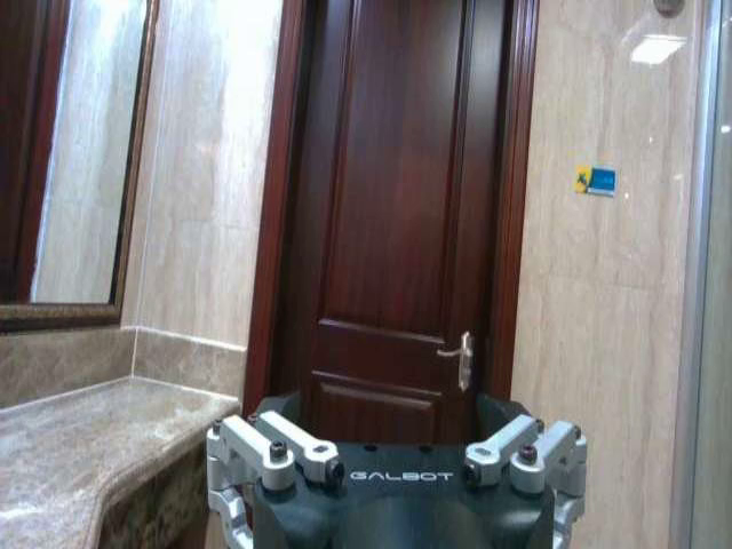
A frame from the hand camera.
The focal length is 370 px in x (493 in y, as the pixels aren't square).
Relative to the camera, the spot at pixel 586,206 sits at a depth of 1.123 m.
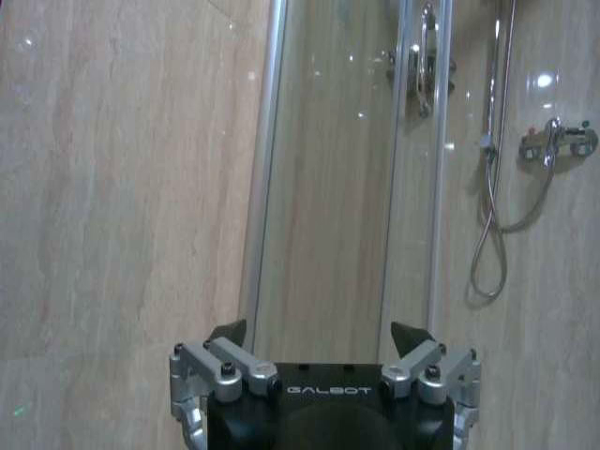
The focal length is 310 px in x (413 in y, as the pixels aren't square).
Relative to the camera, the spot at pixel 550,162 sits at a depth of 1.036 m.
